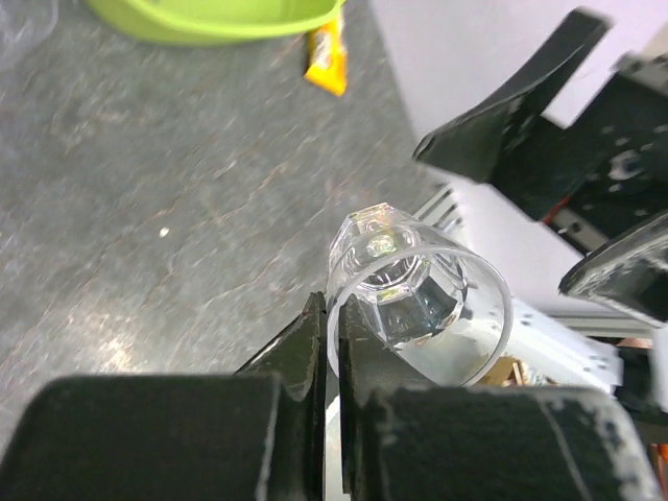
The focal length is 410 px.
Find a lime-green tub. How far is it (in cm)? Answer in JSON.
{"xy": [163, 21], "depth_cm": 28.8}
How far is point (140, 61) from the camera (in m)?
0.354
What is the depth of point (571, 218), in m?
0.226
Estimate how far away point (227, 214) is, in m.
0.406
